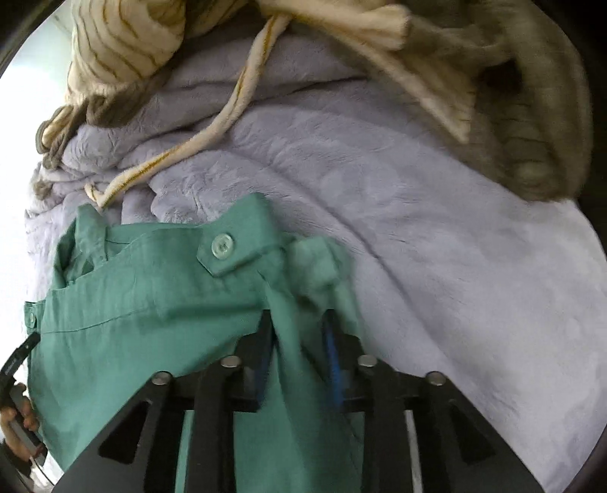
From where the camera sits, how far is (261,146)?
0.529 ft

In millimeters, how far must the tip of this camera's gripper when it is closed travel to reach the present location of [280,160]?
106

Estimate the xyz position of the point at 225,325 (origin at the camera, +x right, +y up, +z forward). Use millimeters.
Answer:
(-37, -35, 111)

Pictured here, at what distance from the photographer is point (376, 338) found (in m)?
0.102

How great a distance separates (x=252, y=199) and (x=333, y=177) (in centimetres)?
5.2

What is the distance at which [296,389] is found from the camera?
95 millimetres

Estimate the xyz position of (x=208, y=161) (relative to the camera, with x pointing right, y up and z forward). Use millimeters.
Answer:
(-73, 79, 169)

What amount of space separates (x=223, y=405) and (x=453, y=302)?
112 millimetres

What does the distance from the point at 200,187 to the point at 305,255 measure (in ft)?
0.336

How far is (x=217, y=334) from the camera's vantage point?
0.356 feet

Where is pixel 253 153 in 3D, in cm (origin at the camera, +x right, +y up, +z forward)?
(-3.3, 7.8, 16.1)

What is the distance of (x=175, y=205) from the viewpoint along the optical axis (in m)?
0.158

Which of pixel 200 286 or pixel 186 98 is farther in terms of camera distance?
pixel 186 98

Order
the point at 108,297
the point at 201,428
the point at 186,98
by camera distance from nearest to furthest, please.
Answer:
the point at 201,428
the point at 108,297
the point at 186,98

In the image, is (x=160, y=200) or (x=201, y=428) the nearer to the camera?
(x=201, y=428)

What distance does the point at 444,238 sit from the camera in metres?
0.108

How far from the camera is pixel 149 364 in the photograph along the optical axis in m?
0.102

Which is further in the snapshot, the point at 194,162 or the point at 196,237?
the point at 194,162

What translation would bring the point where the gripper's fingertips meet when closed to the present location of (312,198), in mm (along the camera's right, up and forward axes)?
(8, 71, 4)

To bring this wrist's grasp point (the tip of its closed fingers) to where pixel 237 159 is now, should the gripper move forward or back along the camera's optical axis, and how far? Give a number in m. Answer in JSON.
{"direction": "forward", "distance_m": 0.031}

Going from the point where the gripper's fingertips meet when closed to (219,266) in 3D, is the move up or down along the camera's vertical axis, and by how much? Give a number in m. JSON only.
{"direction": "up", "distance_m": 0.032}

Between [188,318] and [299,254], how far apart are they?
0.068m

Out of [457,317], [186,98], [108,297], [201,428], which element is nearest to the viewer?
[201,428]

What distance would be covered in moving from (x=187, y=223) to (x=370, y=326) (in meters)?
0.131

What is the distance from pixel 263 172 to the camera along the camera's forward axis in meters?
0.148

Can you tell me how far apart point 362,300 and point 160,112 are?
0.223 meters

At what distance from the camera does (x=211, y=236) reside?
126mm
